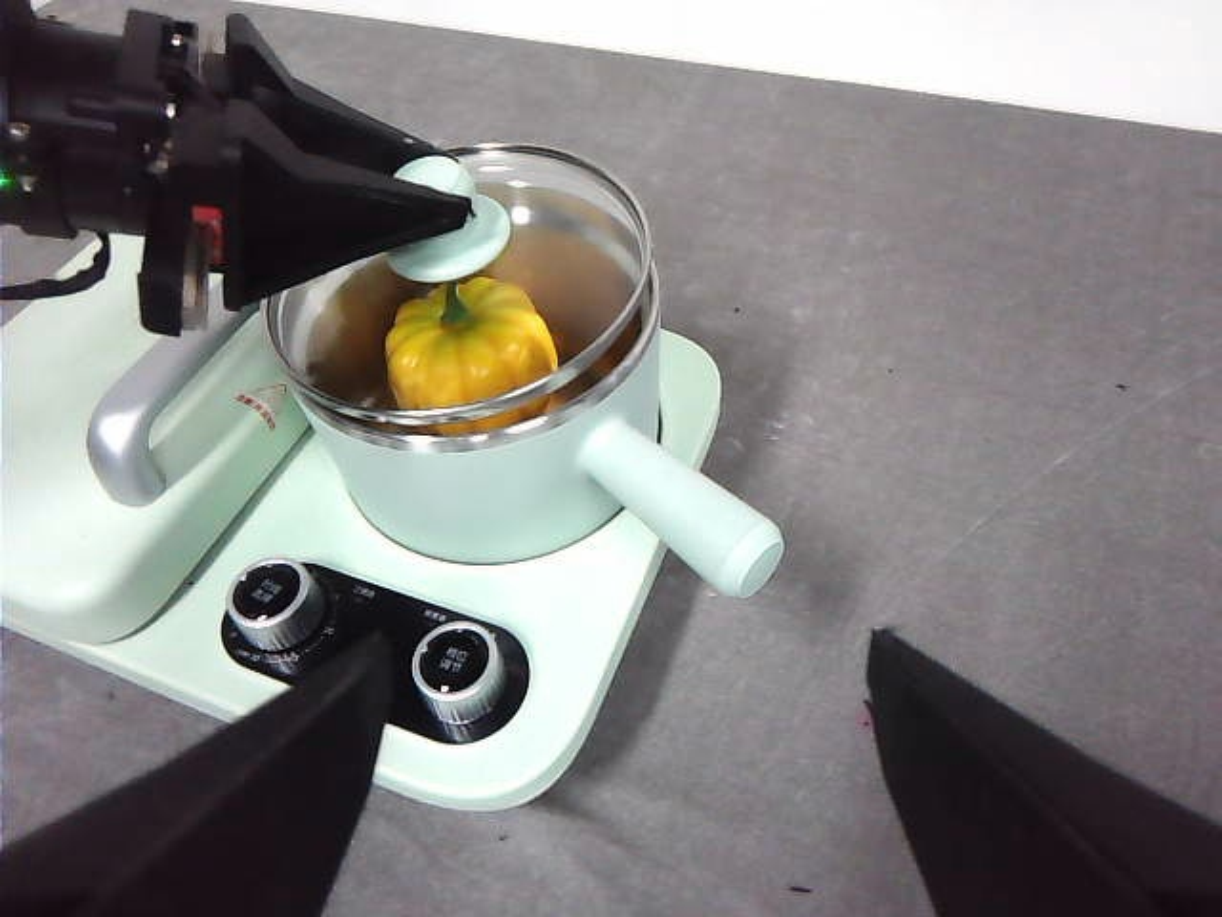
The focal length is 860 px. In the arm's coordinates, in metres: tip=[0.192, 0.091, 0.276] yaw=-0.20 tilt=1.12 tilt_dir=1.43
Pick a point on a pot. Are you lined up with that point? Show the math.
Pot: at (499, 495)
Going straight down, the gripper lands: below the picture
Offset right in the picture: about -0.067 m
Offset up in the picture: about 0.153 m
Picture right, in the arm's axes = (cos(yaw), sin(yaw)) = (cos(-0.20), sin(-0.20)) = (0.980, -0.199)
Picture up, in the arm's axes = (-sin(yaw), cos(yaw)) = (0.199, 0.980)
Move = offset right * picture right + offset up * picture up = -0.067 * (0.980, -0.199) + 0.153 * (0.199, 0.980) = (-0.035, 0.163) m
Target = tip + move = (0.192, 0.091) + (-0.035, 0.163) = (0.157, 0.254) m
Length of the move = sqrt((-0.035)^2 + 0.163^2) = 0.167 m
Lined up (within 0.02 m)? 0.167 >= 0.02, so no
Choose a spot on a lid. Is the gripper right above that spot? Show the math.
Lid: at (585, 216)
Going straight down, the gripper lands: below the picture
Offset right in the picture: about -0.031 m
Offset up in the picture: about 0.273 m
Picture right, in the arm's axes = (cos(yaw), sin(yaw)) = (cos(-0.20), sin(-0.20)) = (0.980, -0.199)
Picture up, in the arm's axes = (-sin(yaw), cos(yaw)) = (0.199, 0.980)
Move = offset right * picture right + offset up * picture up = -0.031 * (0.980, -0.199) + 0.273 * (0.199, 0.980) = (0.024, 0.274) m
Target = tip + move = (0.192, 0.091) + (0.024, 0.274) = (0.216, 0.365) m
Length of the move = sqrt(0.024^2 + 0.274^2) = 0.275 m
Lined up (within 0.02 m)? 0.275 >= 0.02, so no
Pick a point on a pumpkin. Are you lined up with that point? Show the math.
Pumpkin: at (468, 344)
Going straight down, the gripper lands: below the picture
Offset right in the picture: about -0.087 m
Offset up in the picture: about 0.234 m
Picture right, in the arm's axes = (cos(yaw), sin(yaw)) = (cos(-0.20), sin(-0.20)) = (0.980, -0.199)
Picture up, in the arm's axes = (-sin(yaw), cos(yaw)) = (0.199, 0.980)
Move = offset right * picture right + offset up * picture up = -0.087 * (0.980, -0.199) + 0.234 * (0.199, 0.980) = (-0.039, 0.247) m
Target = tip + move = (0.192, 0.091) + (-0.039, 0.247) = (0.153, 0.338) m
Length of the move = sqrt((-0.039)^2 + 0.247^2) = 0.250 m
Lined up (within 0.02 m)? 0.250 >= 0.02, so no
